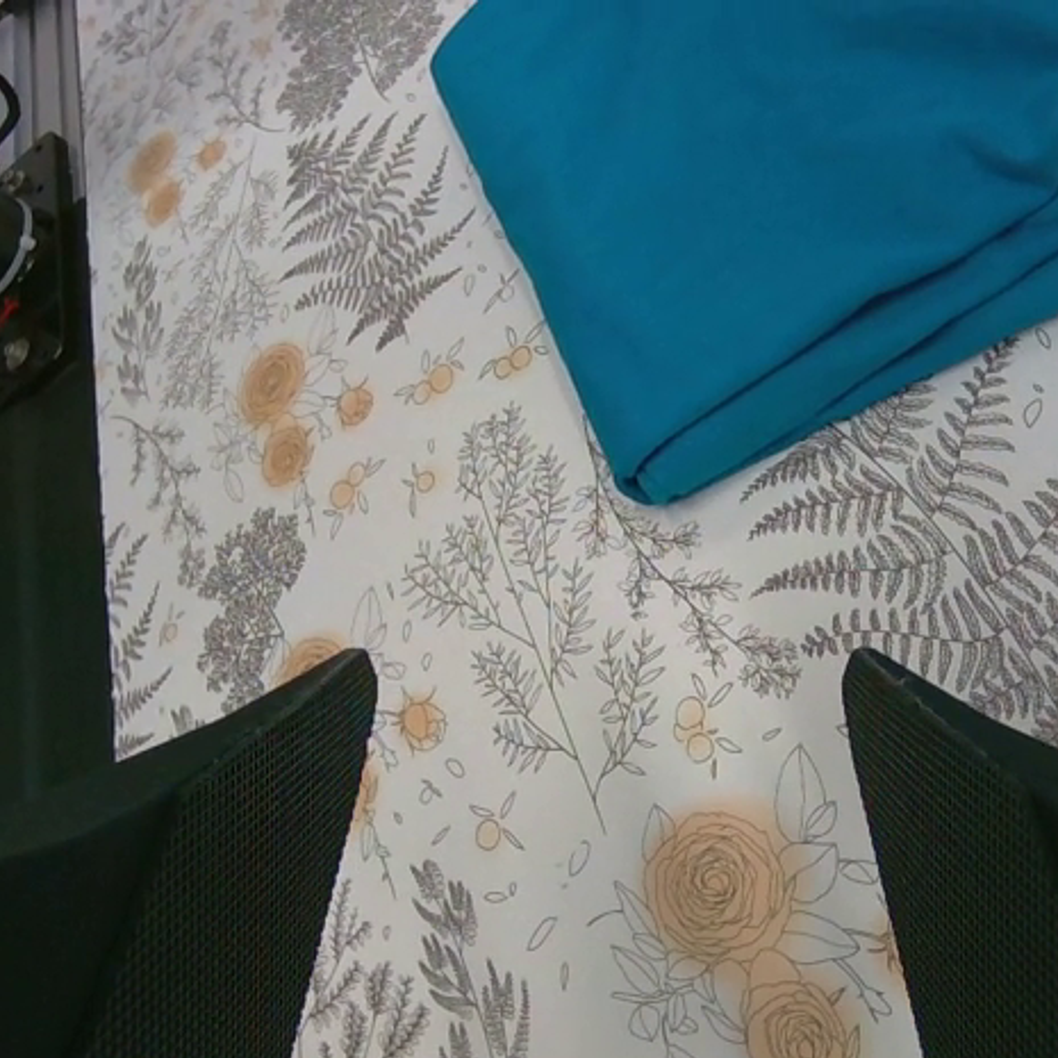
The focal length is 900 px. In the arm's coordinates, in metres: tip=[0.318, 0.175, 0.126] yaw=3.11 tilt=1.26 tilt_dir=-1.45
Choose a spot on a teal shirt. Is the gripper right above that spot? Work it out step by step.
Teal shirt: at (774, 210)
Going straight down, the gripper lands at: (793, 756)
Error right in the image ≈ 0.013 m (measured in the arm's xy plane; from this camera angle, the point appears left of the landing spot)
Error up in the image ≈ 0.160 m
Image right, in the arm's axes = (cos(yaw), sin(yaw)) = (cos(3.11), sin(3.11)) = (-1.000, 0.032)
Image up, in the arm's axes = (-sin(yaw), cos(yaw)) = (-0.032, -1.000)
Move = error right × image right + error up × image up = 0.013 × (-1.000, 0.032) + 0.160 × (-0.032, -1.000) = (-0.018, -0.160) m
New position = tip + move = (0.318, 0.175) + (-0.018, -0.160) = (0.300, 0.015) m
Distance to move = √((-0.018)² + (-0.160)²) = 0.161 m
Lined up (within 0.02 m)? 0.161 ≥ 0.02, so no
